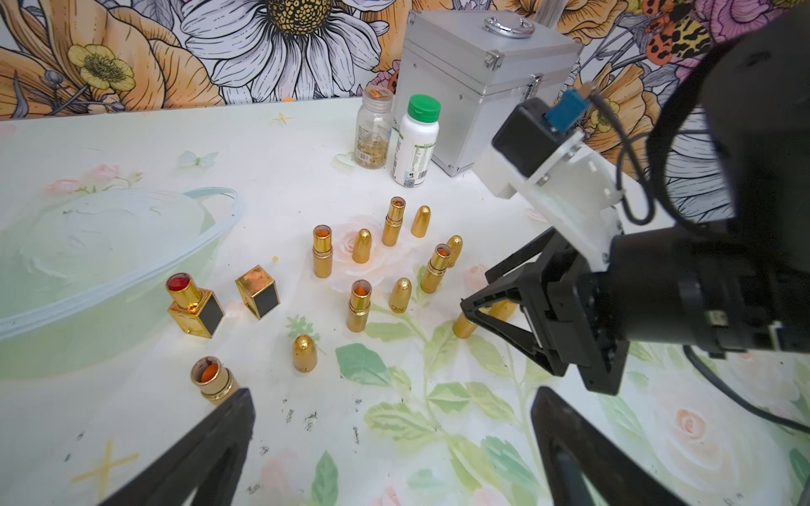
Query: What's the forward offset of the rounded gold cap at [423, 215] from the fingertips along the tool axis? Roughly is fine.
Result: 10 inches
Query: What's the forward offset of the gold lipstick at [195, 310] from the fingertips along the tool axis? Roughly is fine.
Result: 4 inches
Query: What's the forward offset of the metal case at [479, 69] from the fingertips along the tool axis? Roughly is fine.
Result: 14 inches
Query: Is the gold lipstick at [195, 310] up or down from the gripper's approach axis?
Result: down
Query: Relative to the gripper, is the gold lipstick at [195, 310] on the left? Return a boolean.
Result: true
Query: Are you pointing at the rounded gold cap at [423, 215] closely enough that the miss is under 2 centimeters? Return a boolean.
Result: false
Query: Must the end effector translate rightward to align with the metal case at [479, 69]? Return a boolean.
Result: true
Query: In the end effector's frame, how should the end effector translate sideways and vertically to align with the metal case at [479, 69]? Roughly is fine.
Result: right 4 inches, up 4 inches
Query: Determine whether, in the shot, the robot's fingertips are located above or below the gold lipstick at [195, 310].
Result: below
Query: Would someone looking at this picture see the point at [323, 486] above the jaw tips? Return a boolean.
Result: false
